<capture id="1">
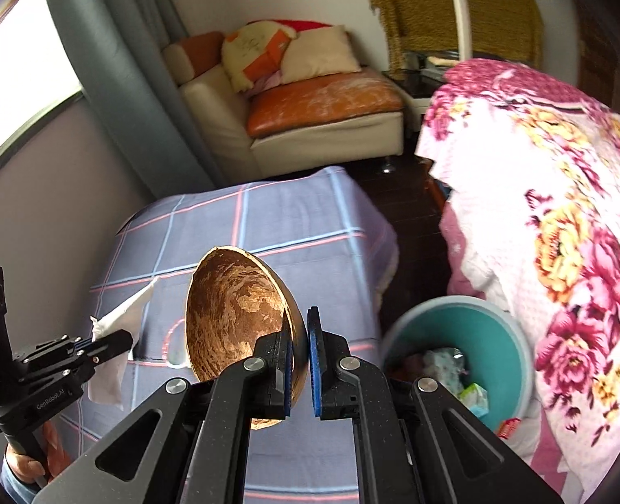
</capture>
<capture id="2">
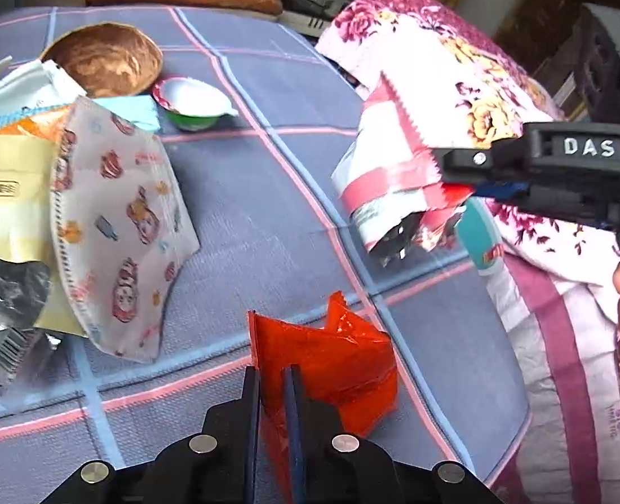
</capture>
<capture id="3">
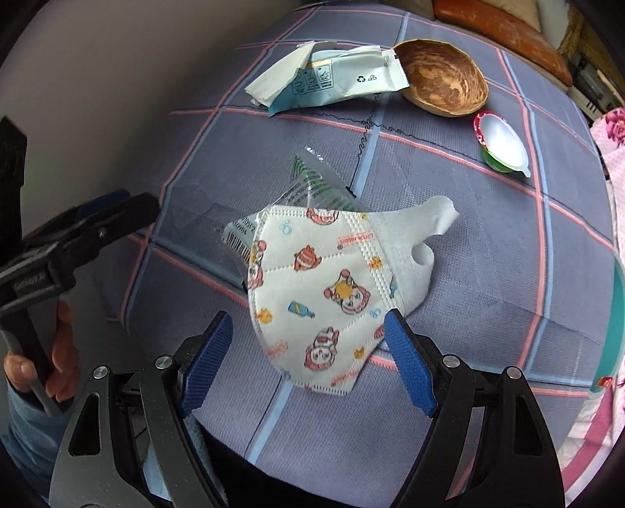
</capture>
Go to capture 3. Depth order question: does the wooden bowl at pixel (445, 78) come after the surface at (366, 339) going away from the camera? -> yes
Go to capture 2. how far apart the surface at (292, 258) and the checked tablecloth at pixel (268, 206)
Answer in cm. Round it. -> I get 4 centimetres.
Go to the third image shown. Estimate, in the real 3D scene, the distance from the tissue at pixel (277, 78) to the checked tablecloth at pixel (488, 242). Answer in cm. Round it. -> roughly 21 centimetres
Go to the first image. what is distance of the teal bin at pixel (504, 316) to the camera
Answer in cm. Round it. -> 26 centimetres from the camera.
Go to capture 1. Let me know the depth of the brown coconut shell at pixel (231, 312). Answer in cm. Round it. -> Approximately 16 centimetres.
